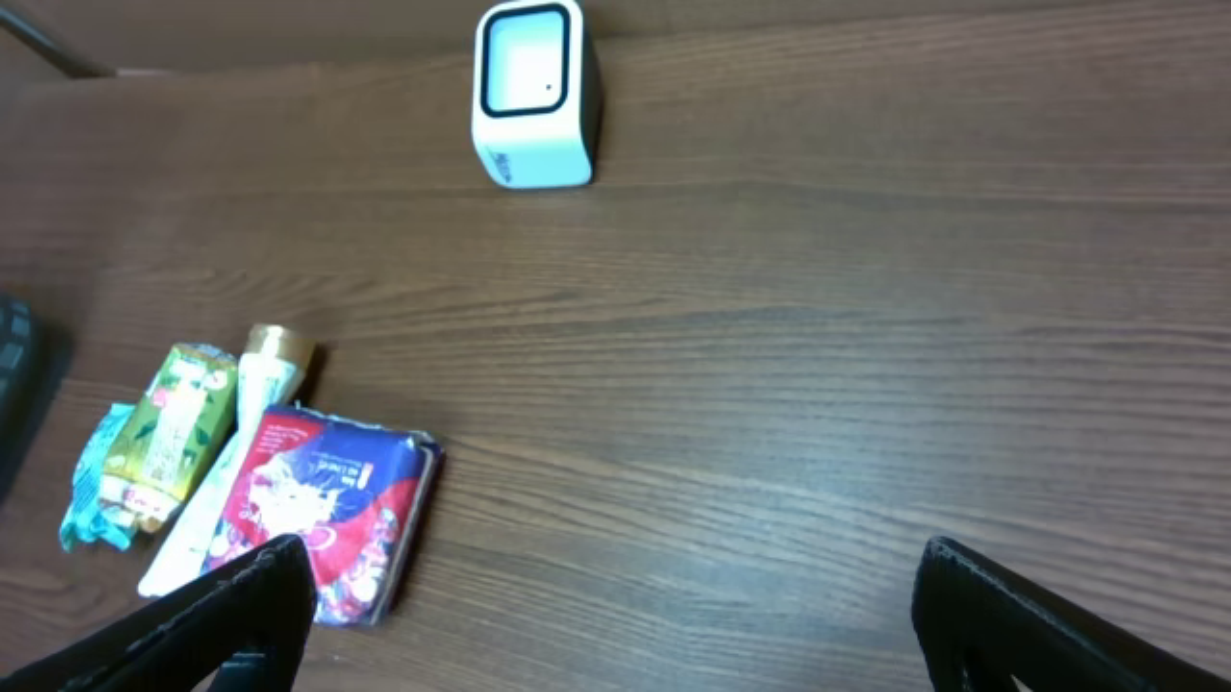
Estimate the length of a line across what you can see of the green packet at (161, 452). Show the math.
True size ~ 14.4 cm
Edge pixels: (117, 523), (224, 354)
Size in pixels = sqrt((224 - 117)**2 + (523 - 354)**2) = 200 px
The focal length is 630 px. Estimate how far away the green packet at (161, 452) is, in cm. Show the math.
Distance = focal length * true size / size in pixels = 630 * 14.4 / 200 = 45.4 cm
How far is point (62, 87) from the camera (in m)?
0.794
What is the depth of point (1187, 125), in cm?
39.6
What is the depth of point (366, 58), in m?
0.647
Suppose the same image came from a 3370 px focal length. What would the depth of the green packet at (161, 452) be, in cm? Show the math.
Distance = focal length * true size / size in pixels = 3370 * 14.4 / 200 = 242.6 cm
